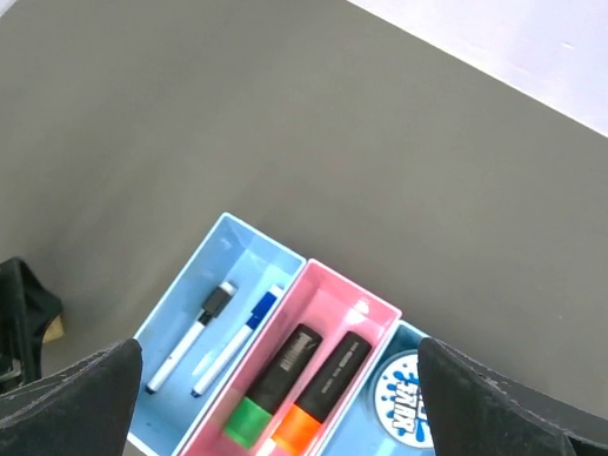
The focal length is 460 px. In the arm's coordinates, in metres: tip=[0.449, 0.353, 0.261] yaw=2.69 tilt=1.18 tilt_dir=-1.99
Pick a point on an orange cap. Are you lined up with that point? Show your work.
Orange cap: pixel (296, 431)
Where the gripper would land if lowered straight down: (302, 395)
Error right in the picture ≈ -0.003 m
Error up in the picture ≈ -0.027 m
Picture right, in the arm's axes = (cos(yaw), sin(yaw)) = (cos(2.69), sin(2.69)) = (-0.900, 0.436)
Picture up, in the arm's axes = (-sin(yaw), cos(yaw)) = (-0.436, -0.900)
Move = error right × picture right + error up × picture up = -0.003 × (-0.900, 0.436) + (-0.027) × (-0.436, -0.900) = (0.014, 0.023) m
Target = tip + move = (0.449, 0.353) + (0.014, 0.023) = (0.463, 0.376) m
Distance to move = √(0.014² + 0.023²) = 0.027 m
Lined up (within 0.02 m)? 0.027 ≥ 0.02, so no
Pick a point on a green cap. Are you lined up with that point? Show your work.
Green cap: pixel (249, 420)
Where the gripper would land if lowered straight down: (302, 395)
Error right in the picture ≈ -0.040 m
Error up in the picture ≈ -0.018 m
Picture right, in the arm's axes = (cos(yaw), sin(yaw)) = (cos(2.69), sin(2.69)) = (-0.900, 0.436)
Picture up, in the arm's axes = (-sin(yaw), cos(yaw)) = (-0.436, -0.900)
Move = error right × picture right + error up × picture up = -0.040 × (-0.900, 0.436) + (-0.018) × (-0.436, -0.900) = (0.044, -0.001) m
Target = tip + move = (0.449, 0.353) + (0.044, -0.001) = (0.493, 0.352) m
Distance to move = √(0.044² + (-0.001)²) = 0.044 m
Lined up (within 0.02 m)? 0.044 ≥ 0.02, so no
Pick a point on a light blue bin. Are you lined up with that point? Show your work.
Light blue bin: pixel (239, 255)
Where the gripper would land if lowered straight down: (302, 395)
Error right in the picture ≈ -0.054 m
Error up in the picture ≈ 0.119 m
Picture right, in the arm's axes = (cos(yaw), sin(yaw)) = (cos(2.69), sin(2.69)) = (-0.900, 0.436)
Picture up, in the arm's axes = (-sin(yaw), cos(yaw)) = (-0.436, -0.900)
Move = error right × picture right + error up × picture up = -0.054 × (-0.900, 0.436) + 0.119 × (-0.436, -0.900) = (-0.003, -0.131) m
Target = tip + move = (0.449, 0.353) + (-0.003, -0.131) = (0.446, 0.222) m
Distance to move = √((-0.003)² + (-0.131)²) = 0.131 m
Lined up (within 0.02 m)? 0.131 ≥ 0.02, so no
